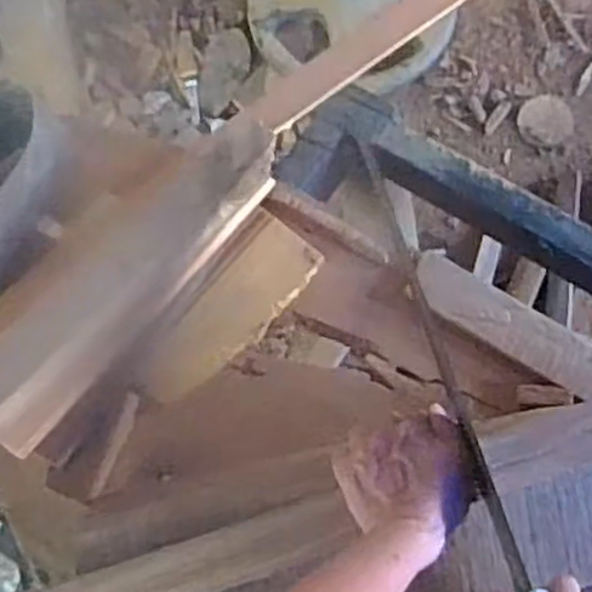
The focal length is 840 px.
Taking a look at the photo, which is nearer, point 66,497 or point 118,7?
point 66,497

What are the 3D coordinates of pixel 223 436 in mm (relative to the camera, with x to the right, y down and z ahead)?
(-62, 126, 762)

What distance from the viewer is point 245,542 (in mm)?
620

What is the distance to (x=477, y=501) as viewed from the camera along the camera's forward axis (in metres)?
0.610

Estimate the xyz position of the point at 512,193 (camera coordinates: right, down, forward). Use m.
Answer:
(0.206, -0.097, 0.777)

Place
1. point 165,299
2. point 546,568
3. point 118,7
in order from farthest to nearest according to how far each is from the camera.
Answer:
1. point 118,7
2. point 165,299
3. point 546,568

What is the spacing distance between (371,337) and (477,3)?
1.048 meters

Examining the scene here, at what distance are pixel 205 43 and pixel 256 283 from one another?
3.431ft

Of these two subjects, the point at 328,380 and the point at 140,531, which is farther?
the point at 328,380

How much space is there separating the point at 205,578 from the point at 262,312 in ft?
0.780

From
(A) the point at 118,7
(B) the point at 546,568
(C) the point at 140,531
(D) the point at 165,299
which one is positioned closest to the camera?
(B) the point at 546,568

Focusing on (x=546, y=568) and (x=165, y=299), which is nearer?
(x=546, y=568)

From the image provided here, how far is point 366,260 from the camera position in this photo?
2.499ft

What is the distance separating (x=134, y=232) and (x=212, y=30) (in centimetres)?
103.8

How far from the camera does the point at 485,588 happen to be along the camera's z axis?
588mm

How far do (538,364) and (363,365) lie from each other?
155mm

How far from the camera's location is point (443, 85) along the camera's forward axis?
1.544m

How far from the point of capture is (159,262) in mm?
734

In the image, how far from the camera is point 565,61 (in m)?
1.510

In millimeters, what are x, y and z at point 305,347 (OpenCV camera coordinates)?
(10, 46, 754)

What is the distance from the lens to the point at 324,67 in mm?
805

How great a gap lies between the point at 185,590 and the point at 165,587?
0.55 inches

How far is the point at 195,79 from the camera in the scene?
166.6 centimetres
